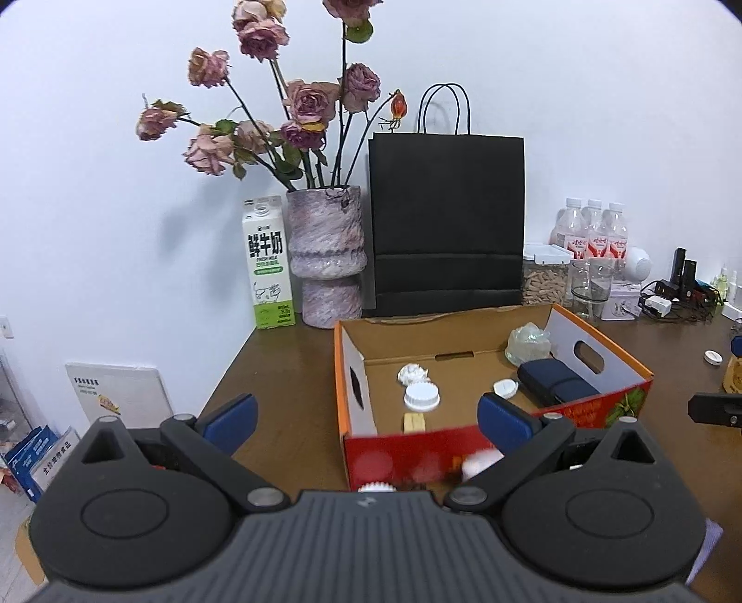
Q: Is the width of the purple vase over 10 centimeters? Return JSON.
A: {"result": true}
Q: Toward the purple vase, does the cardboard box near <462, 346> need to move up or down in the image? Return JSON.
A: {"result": "up"}
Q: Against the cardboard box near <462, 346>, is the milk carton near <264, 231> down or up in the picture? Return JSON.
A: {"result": "up"}
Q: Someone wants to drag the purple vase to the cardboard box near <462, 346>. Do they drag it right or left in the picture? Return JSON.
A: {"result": "right"}
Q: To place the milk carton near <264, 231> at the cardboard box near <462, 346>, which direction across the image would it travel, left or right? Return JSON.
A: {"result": "right"}
